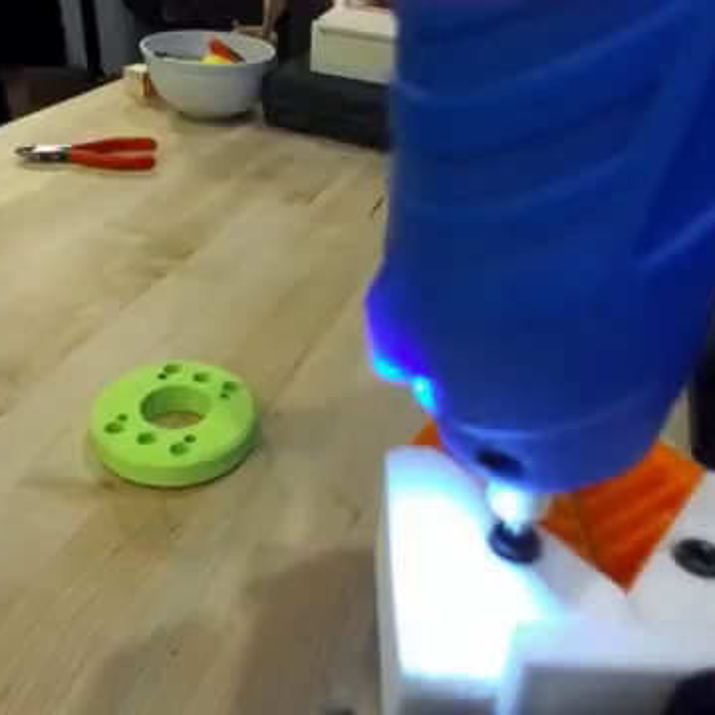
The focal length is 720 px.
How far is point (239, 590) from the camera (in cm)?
32.9
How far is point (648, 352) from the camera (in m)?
0.11
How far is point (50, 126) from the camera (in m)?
0.79
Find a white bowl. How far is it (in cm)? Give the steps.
Pixel: (209, 72)
Opposite edges: (149, 74), (265, 74)
Size in the image = 265 − 149 = 116 px
True size ≈ 12.6 cm
Distance = focal length × true size ÷ size in the image = 720 × 12.6 ÷ 116 = 78.2 cm
